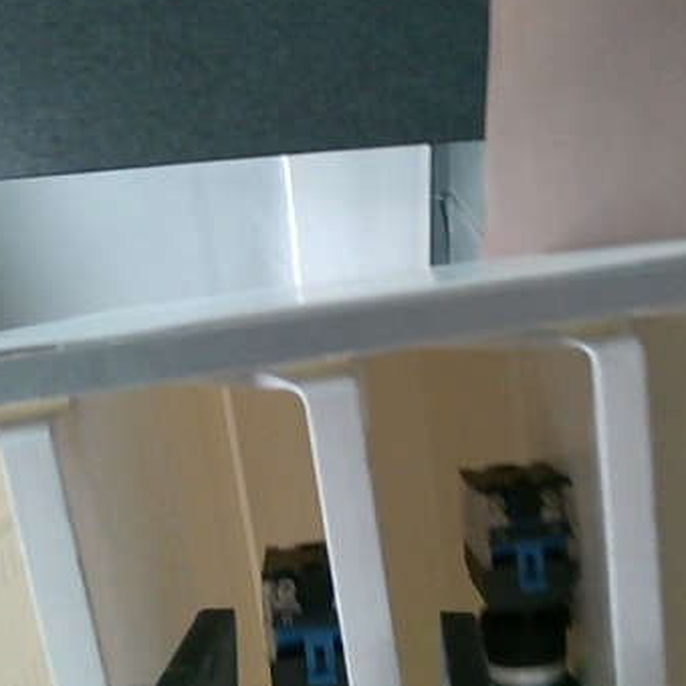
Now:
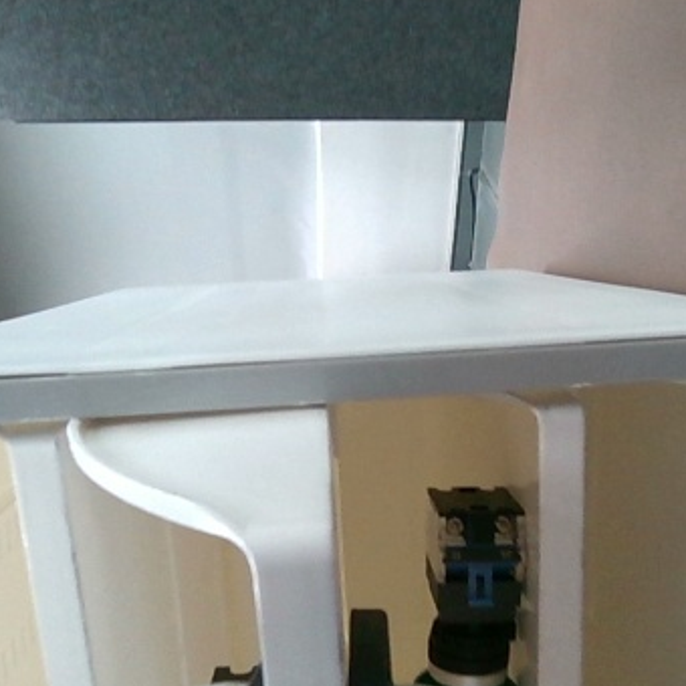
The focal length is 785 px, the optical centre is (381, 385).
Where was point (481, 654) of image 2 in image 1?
[538, 645]
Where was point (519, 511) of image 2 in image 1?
[565, 481]
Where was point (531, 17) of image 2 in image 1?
[504, 1]
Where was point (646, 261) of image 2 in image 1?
[658, 220]
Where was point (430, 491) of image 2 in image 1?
[463, 472]
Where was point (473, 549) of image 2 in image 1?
[519, 528]
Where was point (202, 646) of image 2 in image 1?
hidden
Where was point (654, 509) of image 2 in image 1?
out of view
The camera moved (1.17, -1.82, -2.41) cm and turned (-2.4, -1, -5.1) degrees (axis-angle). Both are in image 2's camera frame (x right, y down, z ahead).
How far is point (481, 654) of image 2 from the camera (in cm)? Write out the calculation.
In image 1: (538, 645)
Lens distortion: small
With the camera's turn undone = (538, 645) rotated by (2.4, 1, 5.1) degrees = (528, 623)
Parallax in x = 528 - 481 = 47 px
Pixels from centre = 528 - 381 = 147 px
Depth = (focal length * move right - pixels from centre * move ahead) / parallax = (785 * 1.17 - 147 * (-2.41)) / 47 = (918.45 - (-354.27)) / 47 = 1272.72 / 47 = 27.1 cm
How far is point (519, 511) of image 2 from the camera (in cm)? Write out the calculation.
In image 1: (565, 481)
Lens distortion: small
With the camera's turn undone = (565, 481) rotated by (2.4, 1, 5.1) degrees = (571, 465)
Parallax in x = 571 - 519 = 52 px
Pixels from centre = 571 - 381 = 190 px
Depth = (focal length * move right - pixels from centre * move ahead) / parallax = (785 * 1.17 - 190 * (-2.41)) / 52 = (918.45 - (-457.9)) / 52 = 1376.35 / 52 = 26.5 cm
